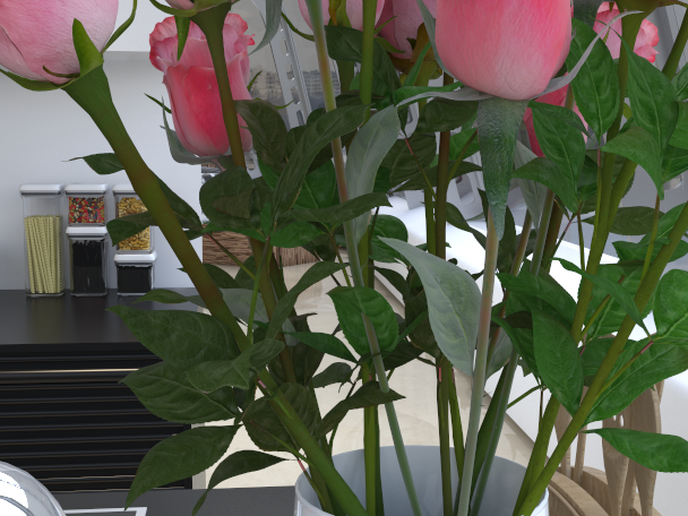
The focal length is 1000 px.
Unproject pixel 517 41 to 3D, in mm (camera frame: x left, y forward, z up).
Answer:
(-50, 291, 63)

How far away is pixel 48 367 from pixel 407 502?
181cm

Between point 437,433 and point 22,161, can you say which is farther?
point 437,433

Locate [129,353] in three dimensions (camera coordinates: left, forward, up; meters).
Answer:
(0.47, 2.23, -0.21)

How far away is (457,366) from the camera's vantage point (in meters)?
0.37

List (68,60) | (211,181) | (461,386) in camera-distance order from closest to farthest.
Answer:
(68,60) < (211,181) < (461,386)

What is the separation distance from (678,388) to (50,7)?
270cm

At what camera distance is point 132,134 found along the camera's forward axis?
2957 mm

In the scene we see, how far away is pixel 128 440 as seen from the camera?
2245 mm

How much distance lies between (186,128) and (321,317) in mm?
6855

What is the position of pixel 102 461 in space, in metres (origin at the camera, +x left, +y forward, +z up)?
(0.54, 2.25, -0.45)

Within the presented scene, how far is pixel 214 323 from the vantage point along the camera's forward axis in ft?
1.18

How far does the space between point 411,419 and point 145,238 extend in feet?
7.19

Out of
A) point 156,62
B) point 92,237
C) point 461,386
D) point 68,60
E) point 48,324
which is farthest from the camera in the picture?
point 461,386

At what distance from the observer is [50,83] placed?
1.06 feet

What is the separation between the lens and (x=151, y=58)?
22.0 inches

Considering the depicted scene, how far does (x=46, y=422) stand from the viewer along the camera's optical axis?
2.23 meters

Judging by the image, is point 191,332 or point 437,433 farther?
point 437,433

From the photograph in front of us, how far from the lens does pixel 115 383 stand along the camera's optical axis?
7.31ft

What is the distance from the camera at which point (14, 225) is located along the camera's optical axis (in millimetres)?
2953

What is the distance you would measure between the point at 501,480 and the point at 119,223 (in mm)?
233

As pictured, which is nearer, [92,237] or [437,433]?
[92,237]

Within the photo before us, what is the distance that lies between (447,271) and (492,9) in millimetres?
111
